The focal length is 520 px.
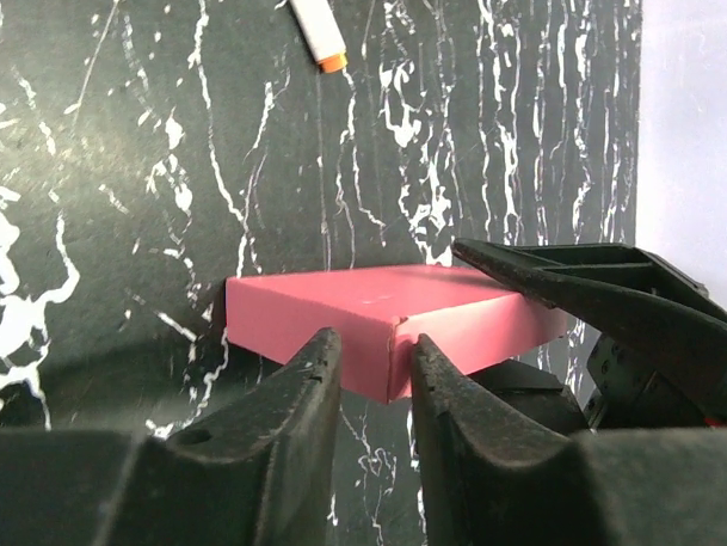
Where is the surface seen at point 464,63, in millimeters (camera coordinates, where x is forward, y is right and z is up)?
(319, 63, 130)

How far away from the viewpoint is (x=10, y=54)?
0.14m

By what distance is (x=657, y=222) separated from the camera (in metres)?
0.69

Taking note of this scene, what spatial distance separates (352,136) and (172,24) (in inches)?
3.68

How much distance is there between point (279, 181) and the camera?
0.695ft

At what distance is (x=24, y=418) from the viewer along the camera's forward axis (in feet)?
0.48

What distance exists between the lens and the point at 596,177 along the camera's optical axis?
0.53m

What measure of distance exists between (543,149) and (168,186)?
13.17 inches

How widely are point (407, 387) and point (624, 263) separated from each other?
0.12 m

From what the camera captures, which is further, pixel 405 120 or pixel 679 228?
pixel 679 228

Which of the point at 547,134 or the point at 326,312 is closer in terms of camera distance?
the point at 326,312

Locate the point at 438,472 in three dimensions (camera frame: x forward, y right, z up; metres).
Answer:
(0.079, 0.012, -0.031)

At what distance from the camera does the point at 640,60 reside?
650mm

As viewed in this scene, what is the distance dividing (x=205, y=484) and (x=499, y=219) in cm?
34.4

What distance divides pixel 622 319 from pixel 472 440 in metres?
0.12

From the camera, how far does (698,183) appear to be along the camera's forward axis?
25.86 inches

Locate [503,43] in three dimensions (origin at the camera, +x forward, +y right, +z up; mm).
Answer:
(355, 97, 160)

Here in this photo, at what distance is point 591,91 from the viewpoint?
0.51 metres

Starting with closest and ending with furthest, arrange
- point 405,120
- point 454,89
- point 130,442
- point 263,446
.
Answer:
point 130,442 < point 263,446 < point 405,120 < point 454,89

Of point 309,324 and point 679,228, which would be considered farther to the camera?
point 679,228

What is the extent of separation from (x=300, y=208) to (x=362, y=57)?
83 millimetres

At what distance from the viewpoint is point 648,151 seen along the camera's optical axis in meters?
0.69

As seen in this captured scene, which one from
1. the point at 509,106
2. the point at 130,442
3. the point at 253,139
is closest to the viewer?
the point at 130,442
